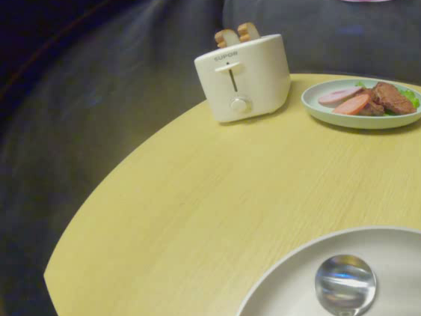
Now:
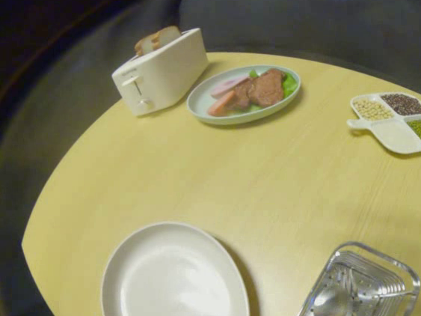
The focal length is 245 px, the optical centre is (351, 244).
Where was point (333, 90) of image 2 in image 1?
out of view
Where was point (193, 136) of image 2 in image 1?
[326, 142]
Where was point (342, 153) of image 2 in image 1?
out of view
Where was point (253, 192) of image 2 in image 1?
out of view
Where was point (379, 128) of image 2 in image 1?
out of view
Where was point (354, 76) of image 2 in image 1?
out of view
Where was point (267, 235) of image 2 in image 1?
out of view
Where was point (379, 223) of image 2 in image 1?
out of view
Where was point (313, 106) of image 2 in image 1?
out of view
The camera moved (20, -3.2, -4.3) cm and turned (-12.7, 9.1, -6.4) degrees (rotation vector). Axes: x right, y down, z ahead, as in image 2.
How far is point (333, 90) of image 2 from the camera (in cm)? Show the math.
In image 1: out of view, so can't triangulate
Depth ≈ 37.9 cm
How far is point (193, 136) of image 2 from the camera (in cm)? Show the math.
In image 1: (326, 142)
Lens distortion: too large to triangulate
Depth ≈ 30.2 cm
